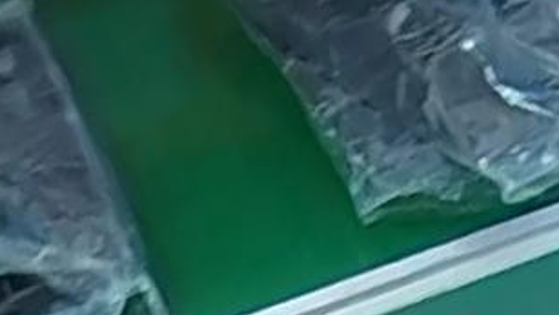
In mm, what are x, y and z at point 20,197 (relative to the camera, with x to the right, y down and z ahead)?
(-188, 29, 753)

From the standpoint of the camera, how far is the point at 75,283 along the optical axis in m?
0.722

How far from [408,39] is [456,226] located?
161 mm

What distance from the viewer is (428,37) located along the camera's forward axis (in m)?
0.859

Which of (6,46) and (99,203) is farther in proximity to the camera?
(6,46)

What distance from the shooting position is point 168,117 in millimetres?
1380

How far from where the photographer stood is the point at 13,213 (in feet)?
2.417

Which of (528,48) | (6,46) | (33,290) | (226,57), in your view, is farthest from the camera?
(226,57)

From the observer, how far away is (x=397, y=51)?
0.867 m

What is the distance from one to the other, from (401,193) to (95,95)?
60.7 cm

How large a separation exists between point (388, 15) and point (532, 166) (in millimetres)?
190

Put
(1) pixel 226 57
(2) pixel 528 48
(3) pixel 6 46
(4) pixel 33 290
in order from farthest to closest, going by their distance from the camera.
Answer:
(1) pixel 226 57 > (3) pixel 6 46 > (2) pixel 528 48 > (4) pixel 33 290

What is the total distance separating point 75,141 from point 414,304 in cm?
29.8

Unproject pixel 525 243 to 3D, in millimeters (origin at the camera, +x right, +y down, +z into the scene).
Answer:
(182, 63, 804)

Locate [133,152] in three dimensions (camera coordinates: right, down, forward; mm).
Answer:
(-196, -7, 1402)

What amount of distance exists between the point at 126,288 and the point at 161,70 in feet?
2.048

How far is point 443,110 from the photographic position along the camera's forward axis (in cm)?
80.9

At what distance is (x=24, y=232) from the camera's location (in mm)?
725

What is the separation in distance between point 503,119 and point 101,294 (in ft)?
1.063

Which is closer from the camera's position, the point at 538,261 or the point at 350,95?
the point at 538,261

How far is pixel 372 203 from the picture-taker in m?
0.810

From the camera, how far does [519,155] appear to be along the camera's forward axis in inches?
31.23

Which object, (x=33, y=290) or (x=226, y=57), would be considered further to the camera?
(x=226, y=57)
